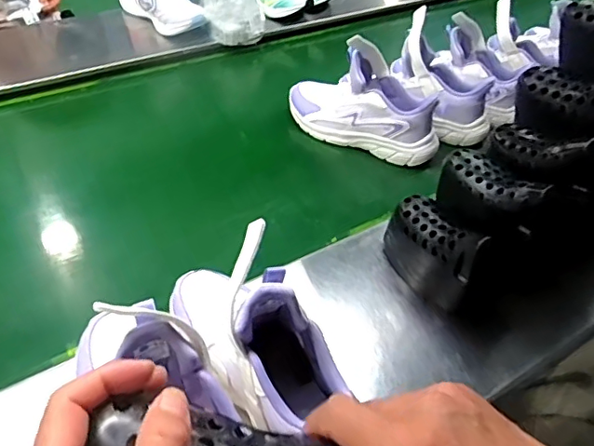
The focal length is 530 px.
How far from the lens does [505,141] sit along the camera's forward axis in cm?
61.0

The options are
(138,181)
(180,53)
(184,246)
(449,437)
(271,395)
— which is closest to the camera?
(449,437)

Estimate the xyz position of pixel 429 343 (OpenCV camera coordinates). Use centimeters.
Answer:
(13.3, 11.8, 55.6)

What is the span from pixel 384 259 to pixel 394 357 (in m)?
0.130

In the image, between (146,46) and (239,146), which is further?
(146,46)

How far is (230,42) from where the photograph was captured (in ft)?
3.303

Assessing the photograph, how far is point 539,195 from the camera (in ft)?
1.706

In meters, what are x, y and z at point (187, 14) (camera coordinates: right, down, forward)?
(-0.217, -0.415, 0.997)

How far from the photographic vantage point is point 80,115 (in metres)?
0.855

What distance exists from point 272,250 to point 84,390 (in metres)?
0.416

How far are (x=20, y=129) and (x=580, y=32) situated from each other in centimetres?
80.0

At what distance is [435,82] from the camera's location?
80.8 centimetres

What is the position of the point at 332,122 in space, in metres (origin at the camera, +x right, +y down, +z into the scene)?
(0.056, -0.163, 0.826)

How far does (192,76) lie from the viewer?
101.7cm

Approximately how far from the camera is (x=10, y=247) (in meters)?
0.631

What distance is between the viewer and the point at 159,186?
74.9 centimetres

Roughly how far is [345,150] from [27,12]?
2.758 feet

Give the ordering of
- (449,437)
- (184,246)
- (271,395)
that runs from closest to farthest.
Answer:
(449,437)
(271,395)
(184,246)

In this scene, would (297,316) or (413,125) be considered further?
(413,125)

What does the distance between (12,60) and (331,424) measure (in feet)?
4.495

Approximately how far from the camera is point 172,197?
0.732m

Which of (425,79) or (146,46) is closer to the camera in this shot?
(425,79)

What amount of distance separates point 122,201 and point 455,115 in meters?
0.518
